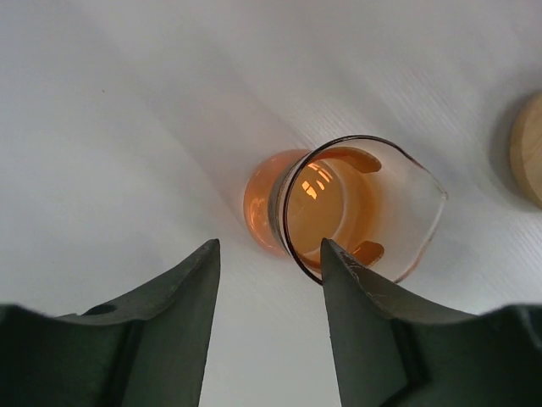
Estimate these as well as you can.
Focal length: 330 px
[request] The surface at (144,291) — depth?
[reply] Roughly 8.7 cm.
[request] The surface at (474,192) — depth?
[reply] Roughly 30.2 cm.
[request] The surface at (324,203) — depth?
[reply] Roughly 26.3 cm.
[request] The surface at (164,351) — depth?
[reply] Roughly 7.1 cm.
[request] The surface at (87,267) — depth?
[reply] Roughly 24.9 cm.
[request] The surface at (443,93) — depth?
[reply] Roughly 29.5 cm.
